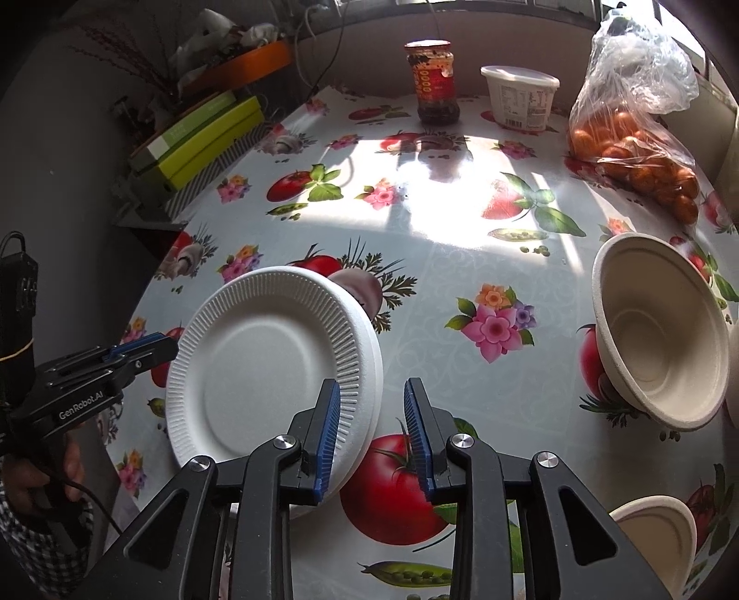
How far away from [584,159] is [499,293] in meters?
0.25

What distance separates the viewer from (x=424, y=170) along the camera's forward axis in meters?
0.28

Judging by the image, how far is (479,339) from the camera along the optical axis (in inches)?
6.80

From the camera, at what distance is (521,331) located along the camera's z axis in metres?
0.17

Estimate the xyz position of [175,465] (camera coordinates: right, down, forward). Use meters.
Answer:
(-0.163, 0.129, 0.172)

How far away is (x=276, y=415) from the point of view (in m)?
0.17

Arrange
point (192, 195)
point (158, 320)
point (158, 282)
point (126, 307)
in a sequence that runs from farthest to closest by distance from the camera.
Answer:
point (126, 307), point (192, 195), point (158, 282), point (158, 320)

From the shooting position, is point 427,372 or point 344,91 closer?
point 427,372

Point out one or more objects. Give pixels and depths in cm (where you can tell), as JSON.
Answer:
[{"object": "cream bowl", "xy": [660, 333]}, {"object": "red-labelled jar", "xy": [432, 82], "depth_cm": 29.2}, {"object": "white tub", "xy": [520, 96], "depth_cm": 25.7}]

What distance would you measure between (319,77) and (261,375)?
27.98 inches

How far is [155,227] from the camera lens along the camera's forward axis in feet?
1.56

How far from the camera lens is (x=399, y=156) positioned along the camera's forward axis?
0.31 m

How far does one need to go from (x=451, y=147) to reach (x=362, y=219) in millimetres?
169

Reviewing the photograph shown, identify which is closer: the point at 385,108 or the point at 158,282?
the point at 158,282

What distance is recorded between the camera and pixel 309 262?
0.25 m

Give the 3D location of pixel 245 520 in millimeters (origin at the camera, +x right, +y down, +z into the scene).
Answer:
(-28, 46, 46)

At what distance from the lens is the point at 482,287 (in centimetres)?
19.1

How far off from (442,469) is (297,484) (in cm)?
4.1
